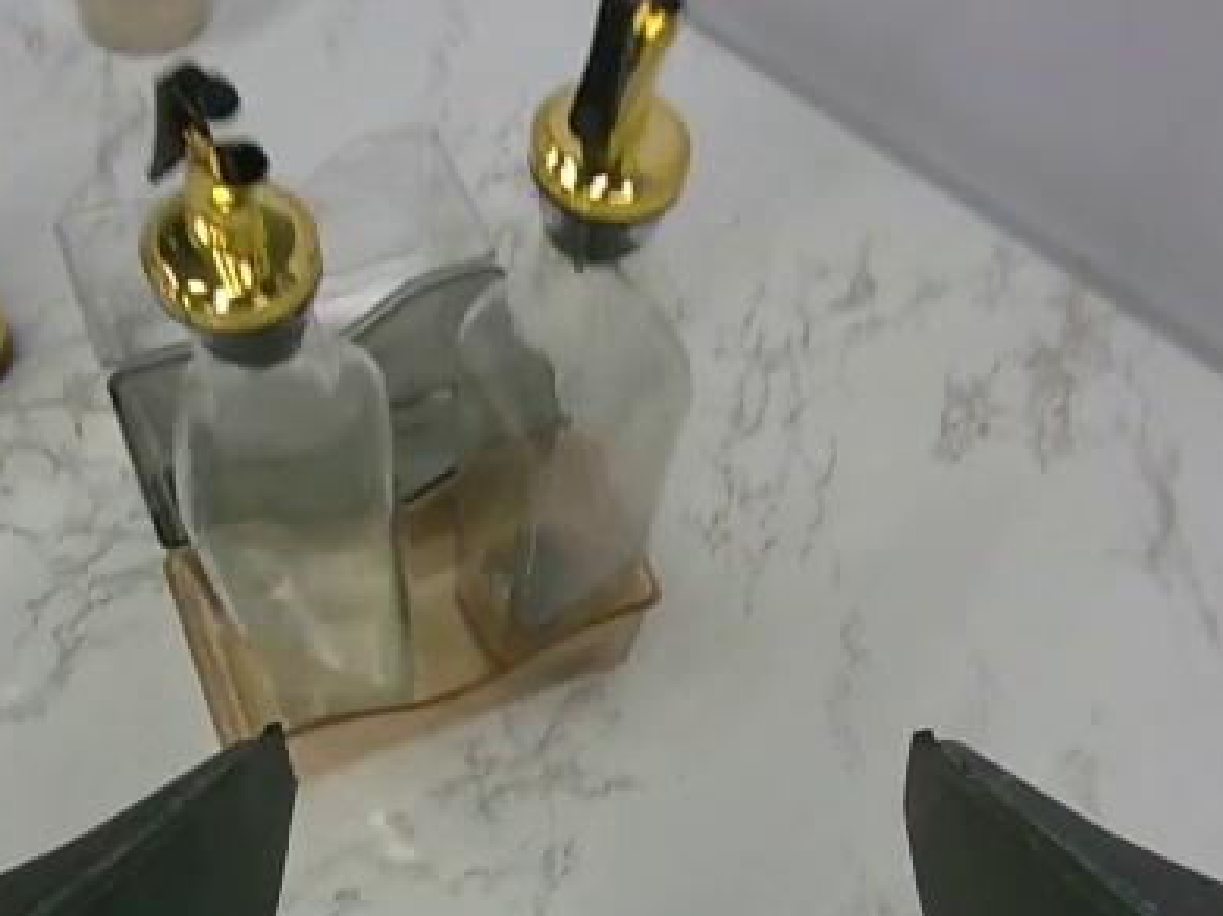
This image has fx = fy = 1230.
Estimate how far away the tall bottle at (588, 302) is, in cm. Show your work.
Physical size: about 5.0 cm
Endpoints: (479, 300), (664, 304)
Apparent size = sqrt((664 - 479)^2 + (304 - 300)^2) = 185 px
Depth = focal length * physical size / apparent size = 1230 * 5.0 / 185 = 33.2 cm
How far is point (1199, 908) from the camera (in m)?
0.091
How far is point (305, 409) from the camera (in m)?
0.284
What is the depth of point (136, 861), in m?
0.103
